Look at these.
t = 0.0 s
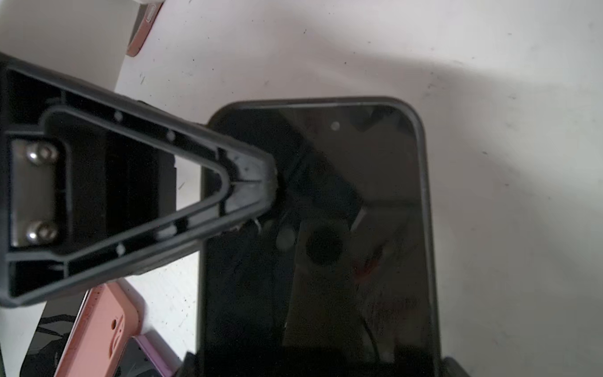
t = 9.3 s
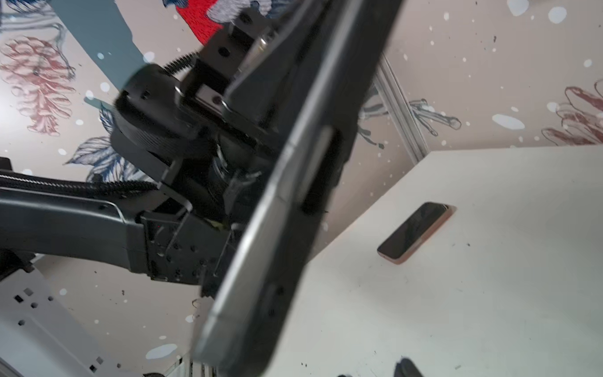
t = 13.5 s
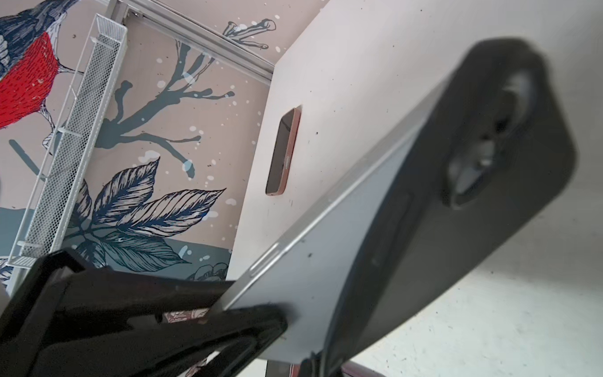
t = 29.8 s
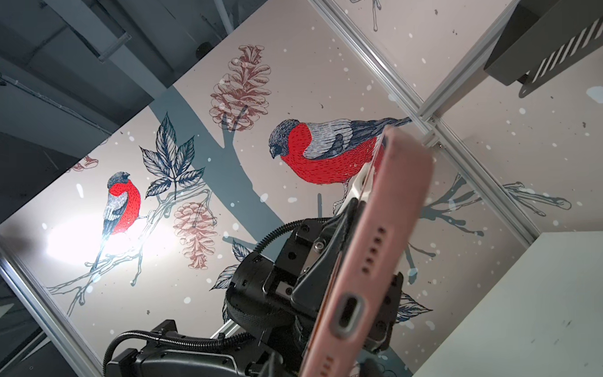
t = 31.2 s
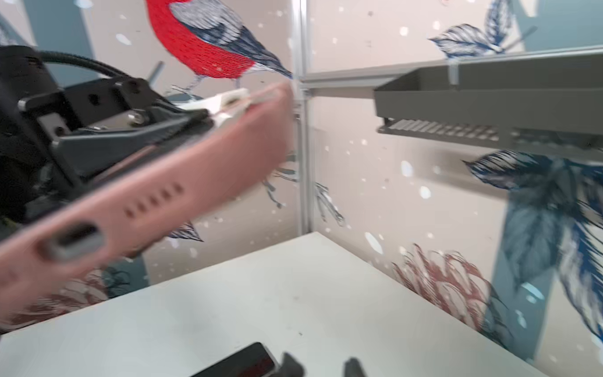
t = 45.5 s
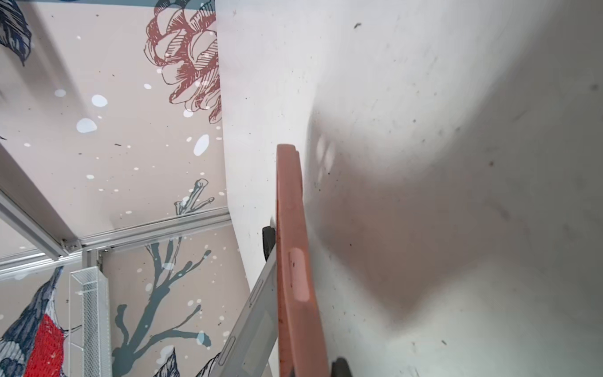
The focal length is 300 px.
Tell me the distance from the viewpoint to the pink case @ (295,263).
10.8 cm

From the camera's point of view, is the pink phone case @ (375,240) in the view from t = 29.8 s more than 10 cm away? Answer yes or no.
no

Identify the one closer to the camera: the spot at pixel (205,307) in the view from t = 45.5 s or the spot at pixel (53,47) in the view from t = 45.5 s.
the spot at pixel (53,47) in the view from t = 45.5 s

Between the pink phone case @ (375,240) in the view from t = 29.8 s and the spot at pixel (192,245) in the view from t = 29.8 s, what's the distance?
80.1 cm

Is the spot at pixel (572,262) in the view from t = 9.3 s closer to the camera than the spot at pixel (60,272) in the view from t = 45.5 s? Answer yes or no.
yes

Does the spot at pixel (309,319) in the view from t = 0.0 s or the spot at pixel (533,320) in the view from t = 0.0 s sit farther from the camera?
the spot at pixel (533,320) in the view from t = 0.0 s

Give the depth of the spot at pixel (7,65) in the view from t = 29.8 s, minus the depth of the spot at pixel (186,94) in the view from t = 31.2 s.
145.4 cm

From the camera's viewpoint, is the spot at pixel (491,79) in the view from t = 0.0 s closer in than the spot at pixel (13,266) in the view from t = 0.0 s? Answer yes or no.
no

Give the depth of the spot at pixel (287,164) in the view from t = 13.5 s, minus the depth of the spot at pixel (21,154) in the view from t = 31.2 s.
29.8 cm

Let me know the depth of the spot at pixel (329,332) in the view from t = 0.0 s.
8.5 cm

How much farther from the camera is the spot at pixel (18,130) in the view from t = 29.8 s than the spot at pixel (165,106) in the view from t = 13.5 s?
159.3 cm

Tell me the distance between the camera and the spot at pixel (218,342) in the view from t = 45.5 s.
74.5 cm

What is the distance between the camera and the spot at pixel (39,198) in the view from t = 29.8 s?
81.5 cm

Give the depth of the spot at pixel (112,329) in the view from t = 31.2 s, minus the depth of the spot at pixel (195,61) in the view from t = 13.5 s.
-21.4 cm

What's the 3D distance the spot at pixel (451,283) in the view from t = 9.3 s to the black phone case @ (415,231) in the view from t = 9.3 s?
14.3 cm

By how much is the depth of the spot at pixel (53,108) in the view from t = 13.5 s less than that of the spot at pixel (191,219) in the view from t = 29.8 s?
15.6 cm

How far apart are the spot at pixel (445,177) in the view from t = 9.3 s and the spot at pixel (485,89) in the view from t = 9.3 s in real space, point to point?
18.3 cm

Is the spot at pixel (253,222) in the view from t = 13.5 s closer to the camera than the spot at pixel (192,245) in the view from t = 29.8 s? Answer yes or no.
yes

